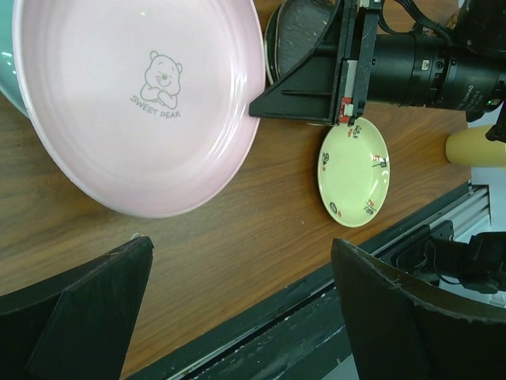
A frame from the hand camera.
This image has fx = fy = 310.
<question>How should the gripper move sideways to get away from the small yellowish plate at (353, 162): to the left or to the right?</question>
<answer>Left.</answer>
<question>Does moving the pink plate at (139, 89) to where the small yellowish plate at (353, 162) is mean moving it farther from the camera or closer to the camera?</question>
<answer>Farther.</answer>
<question>When the small yellowish plate at (353, 162) is moved to the pink plate at (139, 89), is the motion up or down in the image?</question>
<answer>Up.</answer>
<question>Which sideways move, left or right, lines the gripper up with the pink plate at (139, 89)?</question>
<answer>Left.</answer>
